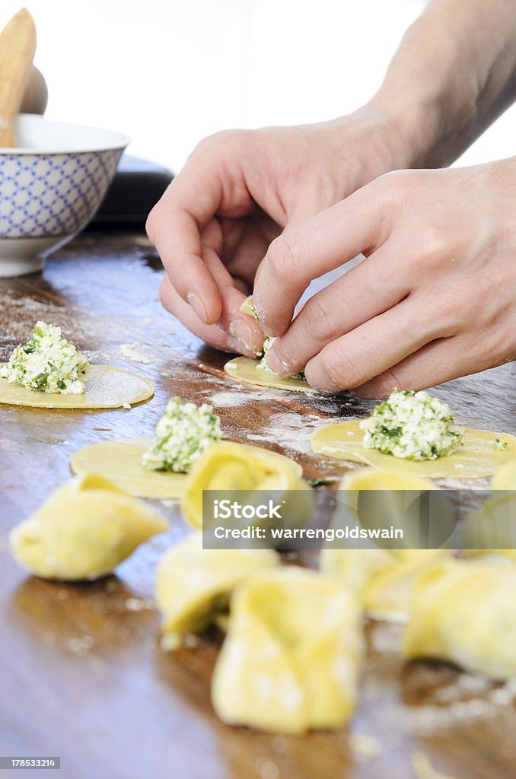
Give me a length estimate for the spinach and cheese filling near (412,427). I need it in cm. Round it. Just the number.
=> 3
Depth to the spinach and cheese filling near (412,427), please. I need it in cm. Round it. Just the number.
=> 47
What is the Euclidean distance between the folded ravioli near (289,654) and the spinach and cheese filling near (412,427)? I need it in cm. Round it. Just the number.
=> 15
Can you estimate how wide the folded ravioli near (289,654) actually is? I need it in cm. Round it. Just the number.
=> 3
